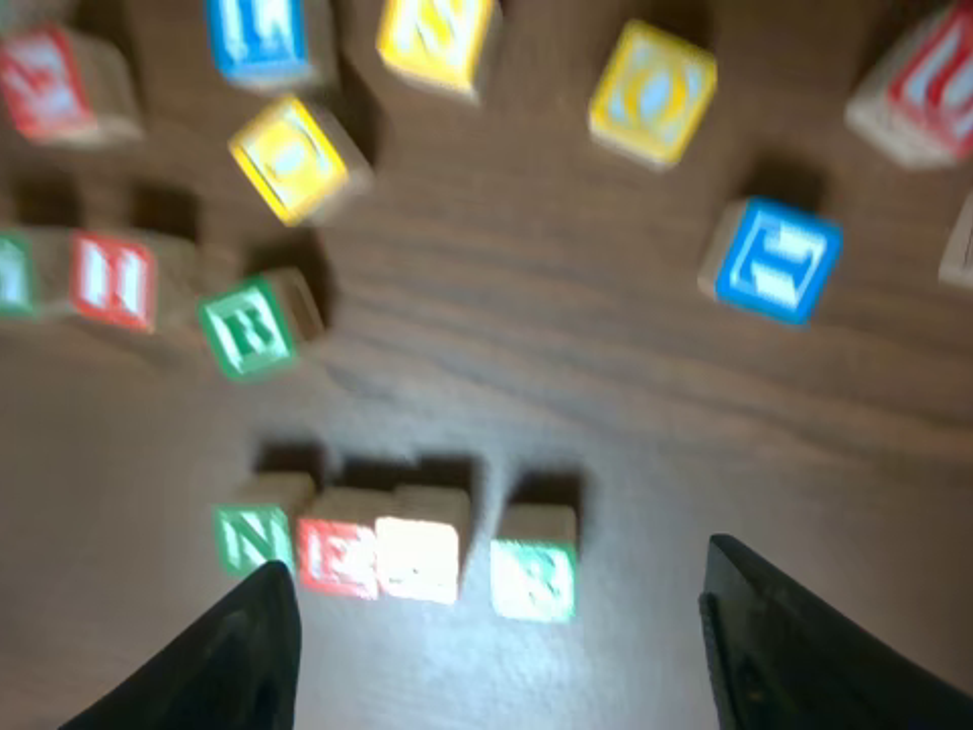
Seen from the camera, does reaching the yellow-topped cube located at (438,33) from its right put the hand between the blue cube located at (272,33) and the yellow-topped cube located at (438,33)?
No
Which of the blue cube located at (272,33) or the yellow-topped cube located at (438,33) would a right-to-left scan of the image pass over first?
The yellow-topped cube
